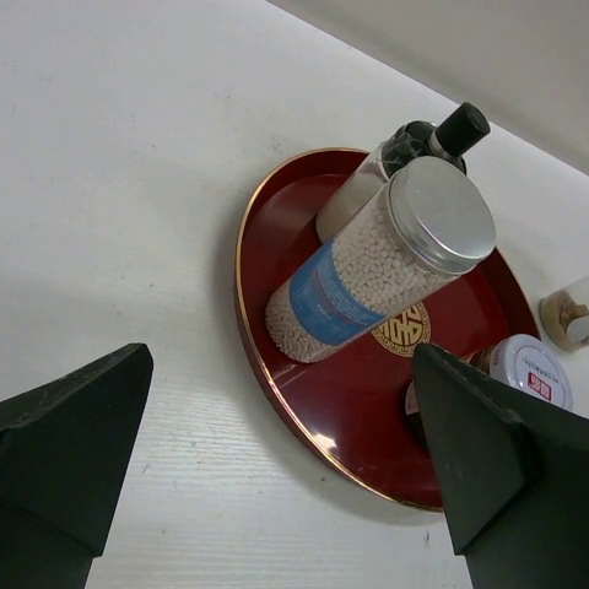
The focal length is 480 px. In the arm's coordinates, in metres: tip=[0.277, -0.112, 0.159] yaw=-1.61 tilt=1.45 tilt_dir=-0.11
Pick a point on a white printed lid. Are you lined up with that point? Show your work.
White printed lid: at (523, 362)
Spot straight below the gripper: (152, 454)
Error right in the image ≈ 0.190 m
Error up in the image ≈ 0.056 m
Image right, in the arm's axes = (cos(yaw), sin(yaw)) = (cos(-1.61), sin(-1.61)) = (-0.039, -0.999)
Image up, in the arm's axes = (-sin(yaw), cos(yaw)) = (0.999, -0.039)
Move = error right · image right + error up · image up = 0.190 · (-0.039, -0.999) + 0.056 · (0.999, -0.039) = (0.049, -0.192) m
Goal = tip + move = (0.277, -0.112) + (0.049, -0.192) = (0.326, -0.304) m
Distance to move = √(0.049² + (-0.192)²) = 0.198 m
Lined up (within 0.02 m)? 0.198 ≥ 0.02, so no
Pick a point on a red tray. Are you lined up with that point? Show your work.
Red tray: at (341, 404)
Spot straight below the gripper: (152, 454)
Error right in the image ≈ 0.121 m
Error up in the image ≈ 0.048 m
Image right, in the arm's axes = (cos(yaw), sin(yaw)) = (cos(-1.61), sin(-1.61)) = (-0.039, -0.999)
Image up, in the arm's axes = (-sin(yaw), cos(yaw)) = (0.999, -0.039)
Move = error right · image right + error up · image up = 0.121 · (-0.039, -0.999) + 0.048 · (0.999, -0.039) = (0.043, -0.123) m
Goal = tip + move = (0.277, -0.112) + (0.043, -0.123) = (0.320, -0.235) m
Distance to move = √(0.043² + (-0.123)²) = 0.130 m
Lined up (within 0.02 m)? 0.130 ≥ 0.02, so no
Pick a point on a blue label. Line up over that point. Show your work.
Blue label: at (327, 312)
Spot straight below the gripper: (152, 454)
Error right in the image ≈ 0.068 m
Error up in the image ≈ 0.073 m
Image right, in the arm's axes = (cos(yaw), sin(yaw)) = (cos(-1.61), sin(-1.61)) = (-0.039, -0.999)
Image up, in the arm's axes = (-sin(yaw), cos(yaw)) = (0.999, -0.039)
Move = error right · image right + error up · image up = 0.068 · (-0.039, -0.999) + 0.073 · (0.999, -0.039) = (0.070, -0.071) m
Goal = tip + move = (0.277, -0.112) + (0.070, -0.071) = (0.347, -0.183) m
Distance to move = √(0.070² + (-0.071)²) = 0.100 m
Already lined up (within 0.02 m)? 0.100 ≥ 0.02, so no
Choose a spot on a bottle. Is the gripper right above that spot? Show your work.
Bottle: at (417, 140)
Spot straight below the gripper: (152, 454)
Error right in the image ≈ 0.108 m
Error up in the image ≈ 0.185 m
Image right, in the arm's axes = (cos(yaw), sin(yaw)) = (cos(-1.61), sin(-1.61)) = (-0.039, -0.999)
Image up, in the arm's axes = (-sin(yaw), cos(yaw)) = (0.999, -0.039)
Move = error right · image right + error up · image up = 0.108 · (-0.039, -0.999) + 0.185 · (0.999, -0.039) = (0.181, -0.115) m
Goal = tip + move = (0.277, -0.112) + (0.181, -0.115) = (0.458, -0.227) m
Distance to move = √(0.181² + (-0.115)²) = 0.214 m
Lined up (within 0.02 m)? 0.214 ≥ 0.02, so no
